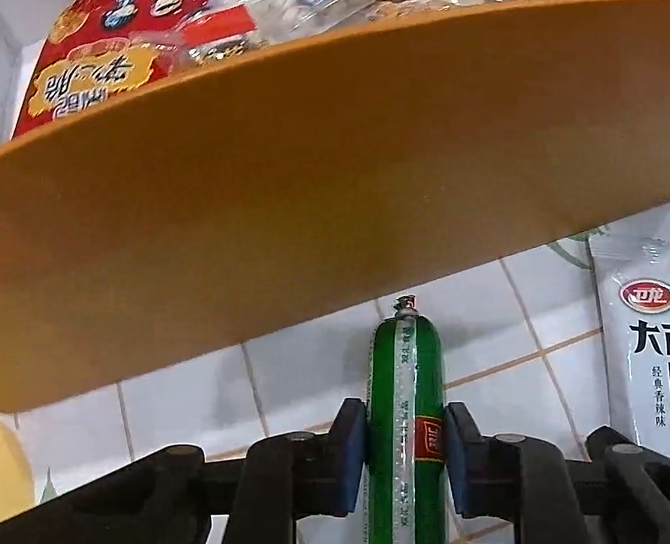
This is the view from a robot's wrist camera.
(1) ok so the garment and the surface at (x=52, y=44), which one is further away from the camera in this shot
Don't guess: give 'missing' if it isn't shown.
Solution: missing
(2) Is a red packet visible? Answer yes or no.
Solution: yes
(3) is there an orange box here
Answer yes or no.
Solution: yes
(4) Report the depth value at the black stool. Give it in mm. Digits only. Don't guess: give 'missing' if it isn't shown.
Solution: missing
(5) Where in the image do you see the green sausage, and how far from the camera (in mm)? Don't guess: give 'missing' if it isn't shown.
Solution: (x=406, y=442), 132 millimeters
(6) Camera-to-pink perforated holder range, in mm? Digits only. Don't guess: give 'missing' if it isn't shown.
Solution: missing
(7) So how far away from us is the surface at (x=321, y=118) in this picture, in mm? Digits only.
Solution: 94
